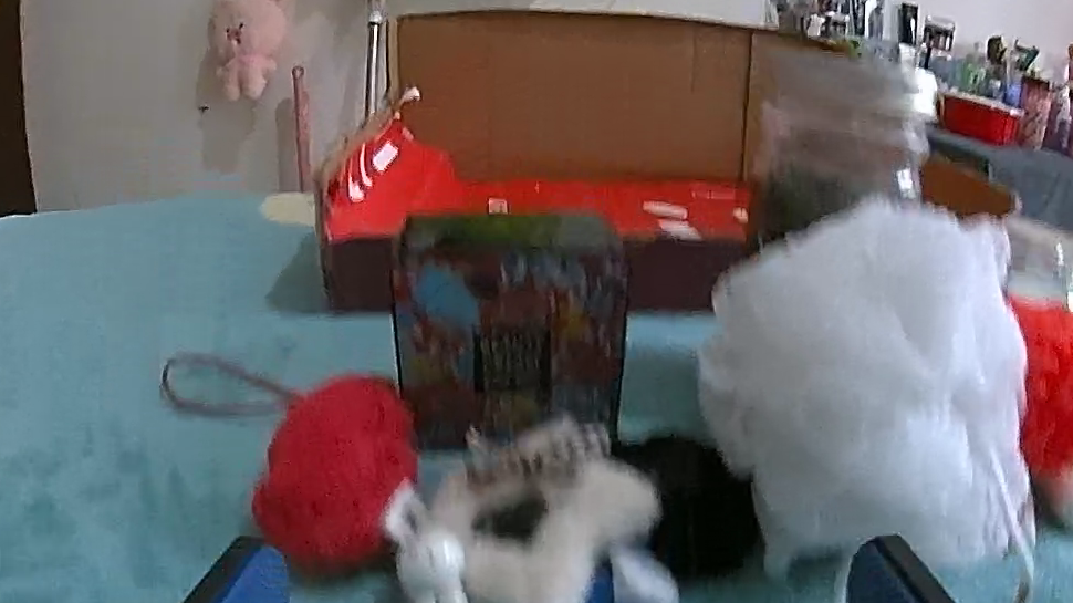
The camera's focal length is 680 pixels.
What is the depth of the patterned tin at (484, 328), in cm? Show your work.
Physical span ≈ 6.4 cm
Endpoints: (393, 333), (626, 322)
Span in pixels = sqrt((626 - 393)^2 + (333 - 322)^2) = 233 px
Depth = focal length * physical span / span in pixels = 680 * 6.4 / 233 = 18.7 cm
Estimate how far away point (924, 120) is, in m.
0.171
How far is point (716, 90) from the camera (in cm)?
50.2
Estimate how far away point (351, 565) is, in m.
0.148
